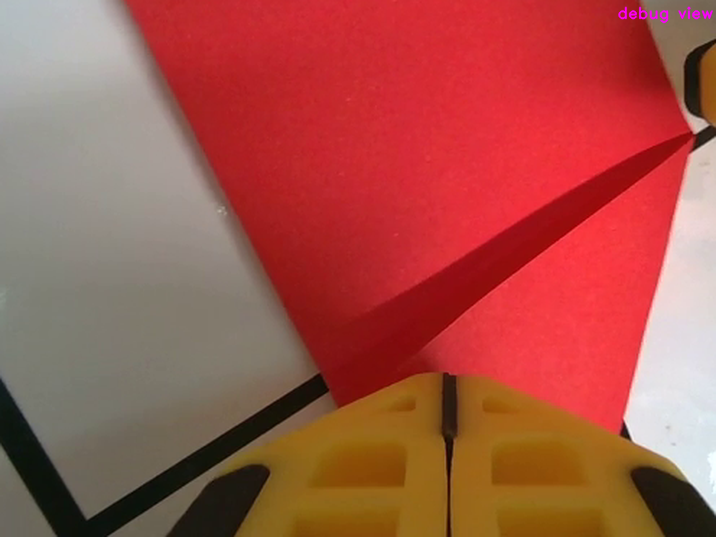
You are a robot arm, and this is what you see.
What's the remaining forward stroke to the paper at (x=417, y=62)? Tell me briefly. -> I'd say 1.8 inches.
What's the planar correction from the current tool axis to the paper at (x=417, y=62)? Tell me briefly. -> 0.3 inches left and 1.8 inches up.
